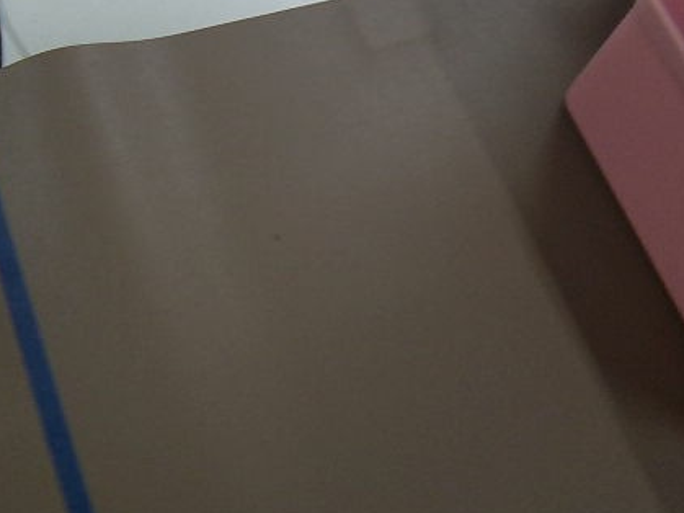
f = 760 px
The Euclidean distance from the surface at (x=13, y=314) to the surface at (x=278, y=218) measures 0.125 m.
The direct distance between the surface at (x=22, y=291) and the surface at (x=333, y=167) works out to 0.154 m.
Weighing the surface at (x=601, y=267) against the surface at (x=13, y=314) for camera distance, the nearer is the surface at (x=13, y=314).
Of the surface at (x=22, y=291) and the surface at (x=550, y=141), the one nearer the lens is the surface at (x=22, y=291).
